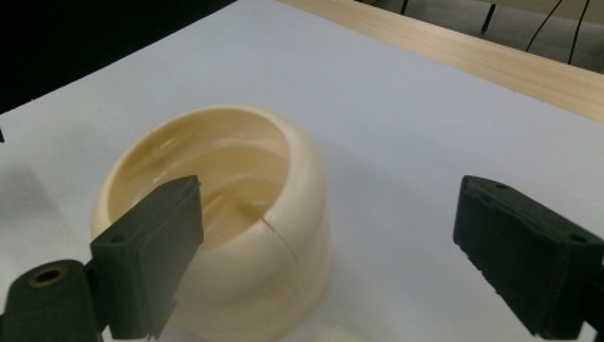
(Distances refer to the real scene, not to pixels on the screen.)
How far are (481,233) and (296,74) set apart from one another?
0.281 m

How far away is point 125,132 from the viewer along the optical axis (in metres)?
0.308

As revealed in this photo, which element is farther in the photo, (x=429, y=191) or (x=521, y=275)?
(x=429, y=191)

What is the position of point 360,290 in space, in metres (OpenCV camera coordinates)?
(0.035, 0.072, 0.187)

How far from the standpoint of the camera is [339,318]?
7.05 inches

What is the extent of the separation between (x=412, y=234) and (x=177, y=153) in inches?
6.05

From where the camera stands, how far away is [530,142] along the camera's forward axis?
239 mm

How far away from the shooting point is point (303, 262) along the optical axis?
0.132 metres

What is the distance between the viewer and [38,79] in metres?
0.467

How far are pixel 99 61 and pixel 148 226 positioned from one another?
553mm

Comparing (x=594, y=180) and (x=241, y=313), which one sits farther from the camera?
(x=594, y=180)

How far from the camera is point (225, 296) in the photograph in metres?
0.111

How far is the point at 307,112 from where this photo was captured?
29.1cm

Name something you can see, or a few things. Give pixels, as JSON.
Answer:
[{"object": "cup", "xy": [234, 214]}]

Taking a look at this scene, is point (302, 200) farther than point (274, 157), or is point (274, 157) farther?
point (274, 157)

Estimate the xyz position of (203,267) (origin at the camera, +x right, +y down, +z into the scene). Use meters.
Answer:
(-0.034, 0.033, 0.105)

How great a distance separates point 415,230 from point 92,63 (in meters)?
0.544

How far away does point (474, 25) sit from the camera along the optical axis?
5.045 ft
